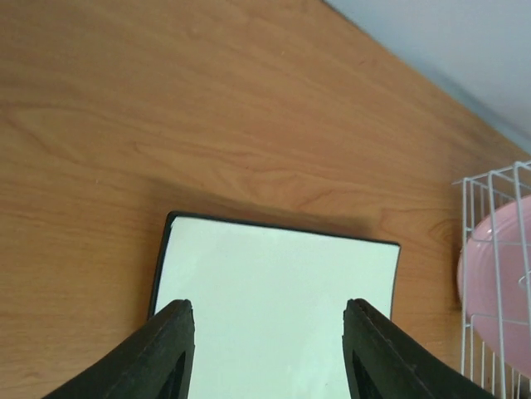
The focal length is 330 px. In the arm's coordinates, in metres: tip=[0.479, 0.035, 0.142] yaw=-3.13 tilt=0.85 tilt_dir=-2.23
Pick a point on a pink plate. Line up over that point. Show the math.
Pink plate: pixel (482, 294)
Going straight down, the gripper lands at: (158, 293)
Error right in the image ≈ 0.363 m
Error up in the image ≈ -0.020 m
Image right, in the arm's axes = (cos(yaw), sin(yaw)) = (cos(-3.13), sin(-3.13)) = (-1.000, -0.012)
Image up, in the arm's axes = (-sin(yaw), cos(yaw)) = (0.012, -1.000)
Move = error right × image right + error up × image up = 0.363 × (-1.000, -0.012) + (-0.020) × (0.012, -1.000) = (-0.363, 0.016) m
New position = tip + move = (0.479, 0.035) + (-0.363, 0.016) = (0.116, 0.051) m
Length of the move = √((-0.363)² + 0.016²) = 0.363 m
Lined up before moving (within 0.02 m)? 0.363 ≥ 0.02, so no
